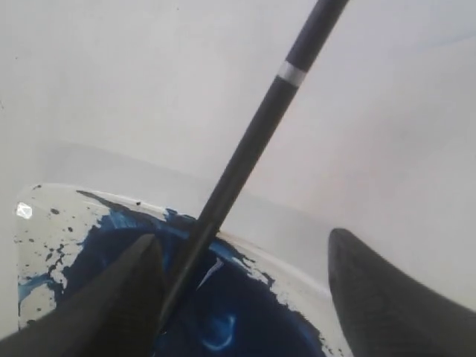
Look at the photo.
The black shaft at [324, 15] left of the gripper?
No.
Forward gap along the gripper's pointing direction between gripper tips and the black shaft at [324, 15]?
Approx. 6.9 centimetres.
